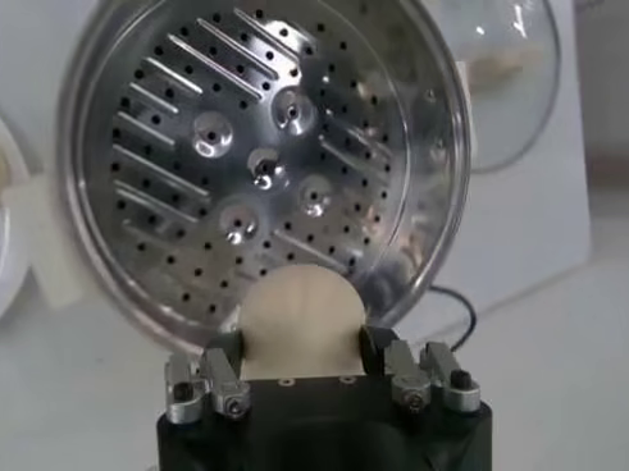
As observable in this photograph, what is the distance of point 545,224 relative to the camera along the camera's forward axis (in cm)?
67.5

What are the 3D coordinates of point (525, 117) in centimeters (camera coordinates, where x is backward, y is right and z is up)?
(-63.6, 30.3, 17.0)

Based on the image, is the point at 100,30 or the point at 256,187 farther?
the point at 256,187

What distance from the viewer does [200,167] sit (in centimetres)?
33.2

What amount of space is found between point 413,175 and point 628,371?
30.7 centimetres

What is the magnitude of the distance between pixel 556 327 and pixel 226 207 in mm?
459

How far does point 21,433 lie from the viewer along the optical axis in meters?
0.428

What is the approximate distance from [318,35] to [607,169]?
2.950 ft

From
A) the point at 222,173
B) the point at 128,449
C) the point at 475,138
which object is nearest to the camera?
the point at 222,173

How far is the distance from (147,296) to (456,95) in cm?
28.7

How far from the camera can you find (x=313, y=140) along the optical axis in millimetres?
367

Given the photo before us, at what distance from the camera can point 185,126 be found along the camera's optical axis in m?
0.323

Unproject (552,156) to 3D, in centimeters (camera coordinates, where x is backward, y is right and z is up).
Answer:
(-67.0, 35.9, 11.9)

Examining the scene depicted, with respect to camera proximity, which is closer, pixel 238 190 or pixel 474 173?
pixel 238 190

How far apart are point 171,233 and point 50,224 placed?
95mm

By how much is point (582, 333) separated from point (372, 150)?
0.366m

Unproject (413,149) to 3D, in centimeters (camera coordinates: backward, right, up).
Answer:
(-39.0, 8.8, 7.8)

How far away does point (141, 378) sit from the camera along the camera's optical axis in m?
0.474

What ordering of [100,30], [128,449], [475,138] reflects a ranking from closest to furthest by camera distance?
[100,30], [128,449], [475,138]

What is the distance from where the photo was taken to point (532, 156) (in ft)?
2.140

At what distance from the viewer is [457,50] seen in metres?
0.581

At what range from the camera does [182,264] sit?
0.338 m
